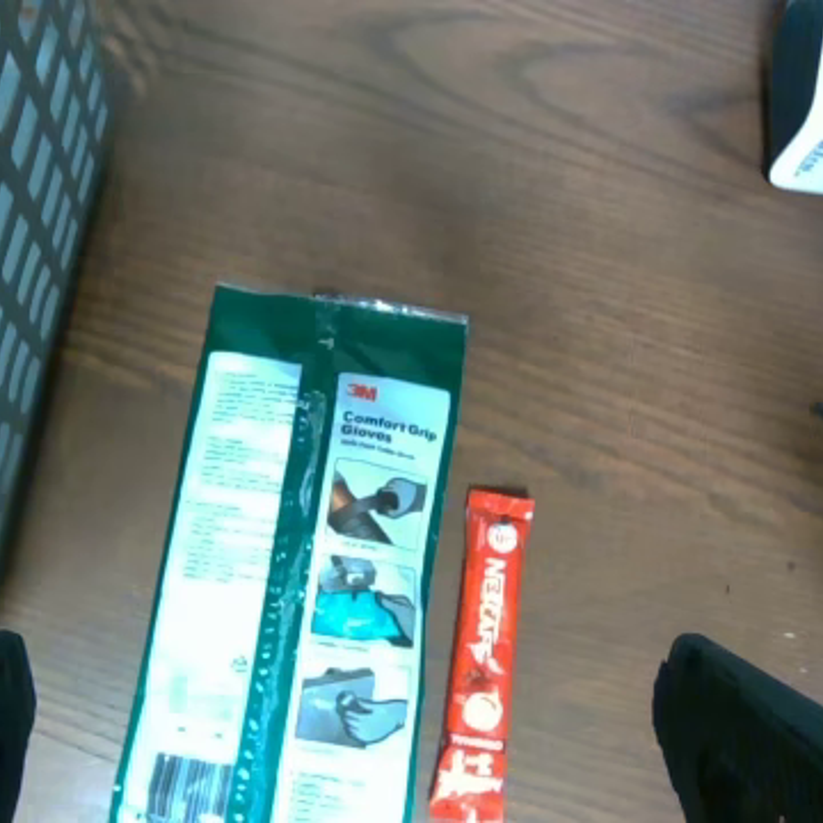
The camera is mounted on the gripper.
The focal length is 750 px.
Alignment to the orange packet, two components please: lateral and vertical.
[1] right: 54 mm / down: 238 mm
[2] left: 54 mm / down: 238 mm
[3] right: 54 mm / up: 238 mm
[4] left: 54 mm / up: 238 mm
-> [1]
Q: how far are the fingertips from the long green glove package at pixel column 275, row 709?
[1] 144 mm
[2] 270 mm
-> [2]
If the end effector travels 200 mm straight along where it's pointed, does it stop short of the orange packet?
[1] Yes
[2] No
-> [2]
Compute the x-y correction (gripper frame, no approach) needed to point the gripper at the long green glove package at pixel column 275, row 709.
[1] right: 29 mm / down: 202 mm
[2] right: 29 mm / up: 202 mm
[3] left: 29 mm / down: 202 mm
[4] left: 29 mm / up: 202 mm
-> [3]
